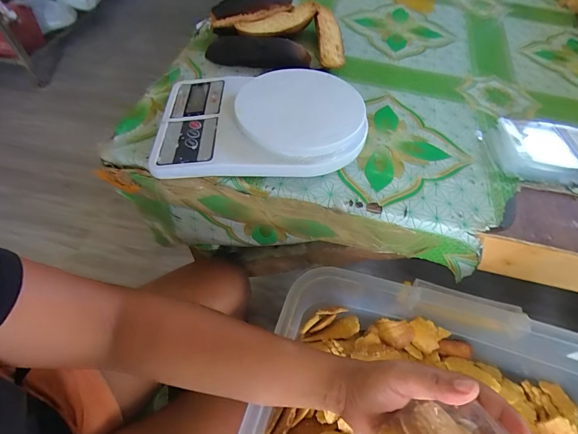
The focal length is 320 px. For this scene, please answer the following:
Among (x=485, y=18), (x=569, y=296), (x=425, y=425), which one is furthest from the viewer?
(x=569, y=296)

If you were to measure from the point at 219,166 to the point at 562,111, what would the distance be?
47.3 centimetres

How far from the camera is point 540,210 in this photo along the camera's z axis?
1.046 ft

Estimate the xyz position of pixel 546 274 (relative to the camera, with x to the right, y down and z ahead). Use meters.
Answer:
(0.265, 0.059, 0.331)

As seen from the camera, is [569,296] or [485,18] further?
[569,296]

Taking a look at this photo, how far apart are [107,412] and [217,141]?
0.372 meters

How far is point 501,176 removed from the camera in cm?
34.1

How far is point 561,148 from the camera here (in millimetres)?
346

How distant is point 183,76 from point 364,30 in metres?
0.317

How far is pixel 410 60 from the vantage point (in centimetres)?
49.8

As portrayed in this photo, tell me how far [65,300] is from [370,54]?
20.13 inches

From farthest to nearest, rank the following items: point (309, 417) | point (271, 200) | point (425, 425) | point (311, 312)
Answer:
point (311, 312)
point (309, 417)
point (271, 200)
point (425, 425)

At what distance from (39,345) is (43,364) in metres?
0.022

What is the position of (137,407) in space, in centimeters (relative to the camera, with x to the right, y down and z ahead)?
(-20.9, 26.2, 44.3)

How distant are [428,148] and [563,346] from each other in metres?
0.269

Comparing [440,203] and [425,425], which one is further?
[440,203]

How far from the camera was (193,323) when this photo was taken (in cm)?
30.7

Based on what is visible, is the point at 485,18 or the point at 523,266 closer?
the point at 523,266

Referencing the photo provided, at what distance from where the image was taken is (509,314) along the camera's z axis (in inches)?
14.56

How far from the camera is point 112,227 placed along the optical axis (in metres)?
1.040

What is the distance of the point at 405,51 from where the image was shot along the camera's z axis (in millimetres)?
508

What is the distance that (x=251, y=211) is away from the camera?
34.8 centimetres

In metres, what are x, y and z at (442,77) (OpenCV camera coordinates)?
(0.222, -0.201, 0.466)
